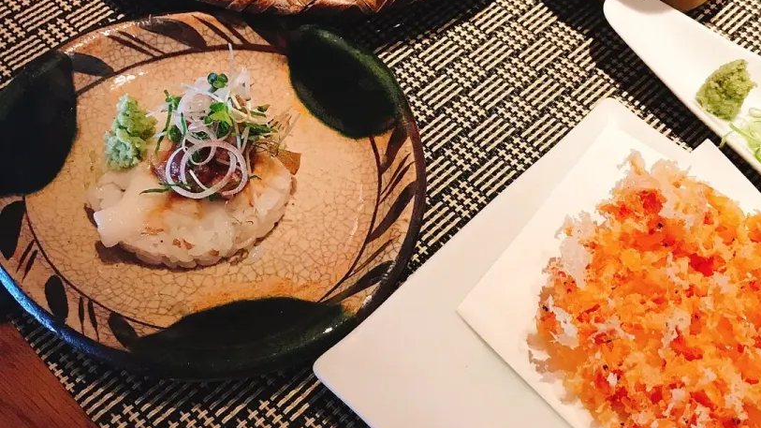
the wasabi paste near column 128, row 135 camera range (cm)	42.6
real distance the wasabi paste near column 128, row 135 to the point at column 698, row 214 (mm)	206
